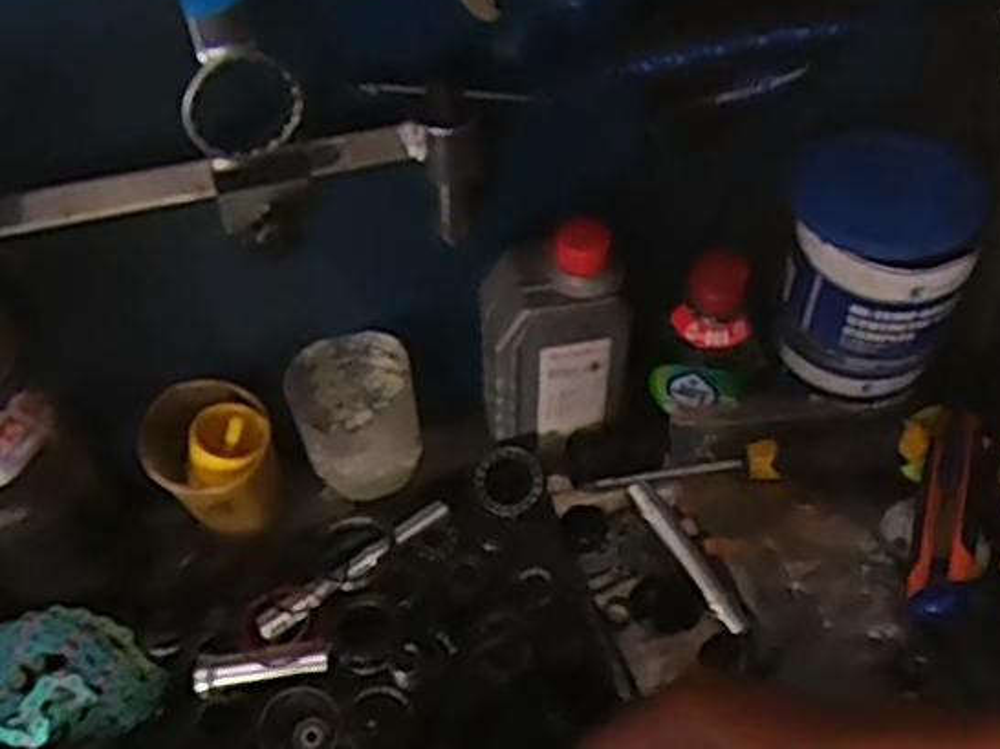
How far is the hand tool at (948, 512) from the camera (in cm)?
63.0
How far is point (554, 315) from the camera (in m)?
0.603
